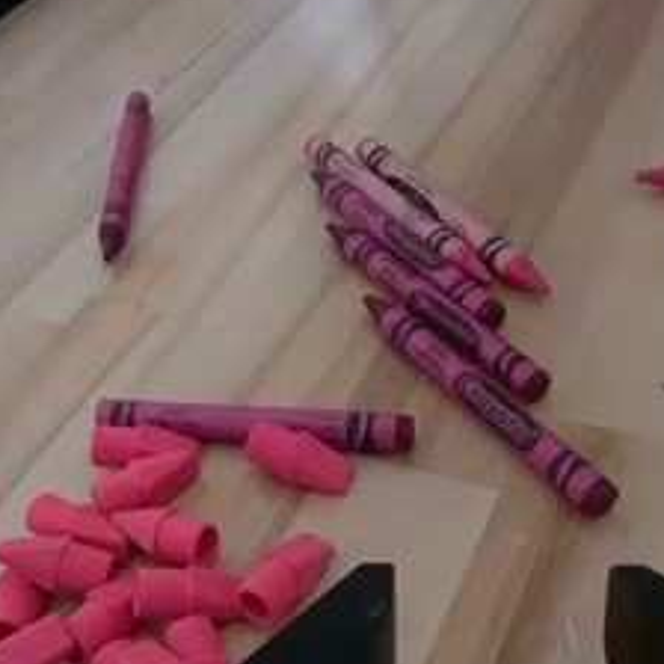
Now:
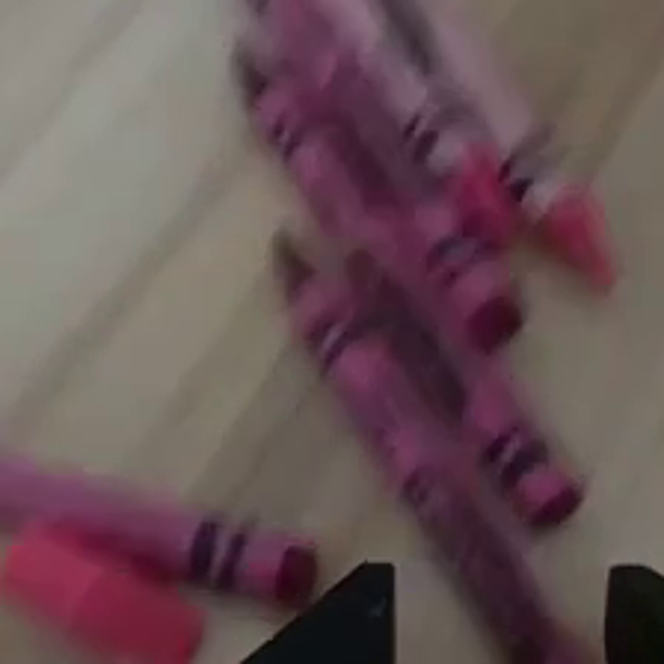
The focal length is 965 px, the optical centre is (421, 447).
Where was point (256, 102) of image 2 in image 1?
[343, 245]
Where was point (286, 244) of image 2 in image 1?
[371, 299]
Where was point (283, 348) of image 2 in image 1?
[379, 347]
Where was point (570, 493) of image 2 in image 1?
[542, 374]
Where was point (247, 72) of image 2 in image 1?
[335, 236]
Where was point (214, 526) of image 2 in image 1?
[357, 414]
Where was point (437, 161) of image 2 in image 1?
[444, 253]
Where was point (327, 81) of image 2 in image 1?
[380, 229]
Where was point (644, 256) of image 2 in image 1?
[562, 282]
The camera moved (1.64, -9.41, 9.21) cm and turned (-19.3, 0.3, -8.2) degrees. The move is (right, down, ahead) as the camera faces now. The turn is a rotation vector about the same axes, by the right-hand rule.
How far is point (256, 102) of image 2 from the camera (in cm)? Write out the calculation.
Same point in image 1: (343, 245)
Lens distortion: small
With the camera's turn undone = (343, 245) rotated by (19.3, -0.3, 8.2) degrees = (386, -146)
Shift in y = -146 − 102 = -248 px
Pixels from centre = -146 − 447 = -593 px
Depth = (focal length × move down − pixels from centre × move ahead) ÷ shift = (965 × (-9.41) − (-593) × 9.21) ÷ (-248) = (-9080.65 − (-5461.53)) ÷ (-248) = -3619.12 ÷ (-248) = 14.6 cm
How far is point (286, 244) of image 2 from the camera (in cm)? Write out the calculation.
Same point in image 1: (371, 299)
Lens distortion: small
With the camera's turn undone = (371, 299) rotated by (19.3, -0.3, 8.2) degrees = (409, -73)
Shift in y = -73 − 244 = -317 px
Pixels from centre = -73 − 447 = -520 px
Depth = (focal length × move down − pixels from centre × move ahead) ÷ shift = (965 × (-9.41) − (-520) × 9.21) ÷ (-317) = (-9080.65 − (-4789.2)) ÷ (-317) = -4291.45 ÷ (-317) = 13.5 cm
